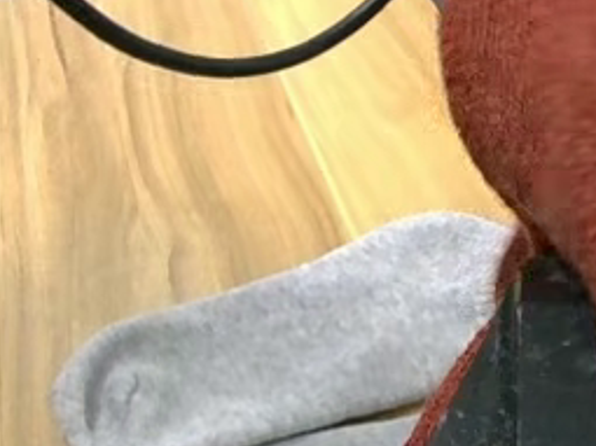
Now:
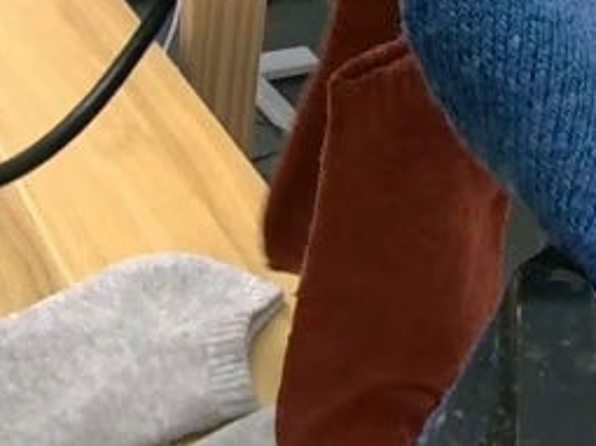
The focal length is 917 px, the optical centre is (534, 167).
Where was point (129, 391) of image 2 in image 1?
[403, 343]
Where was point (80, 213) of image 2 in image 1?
[365, 172]
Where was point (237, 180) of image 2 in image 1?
hidden
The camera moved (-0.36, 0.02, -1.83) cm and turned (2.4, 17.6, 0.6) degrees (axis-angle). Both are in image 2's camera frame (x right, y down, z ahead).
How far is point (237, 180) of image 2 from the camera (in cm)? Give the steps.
Match in image 1: hidden, so can't triangulate
Depth: about 45.6 cm
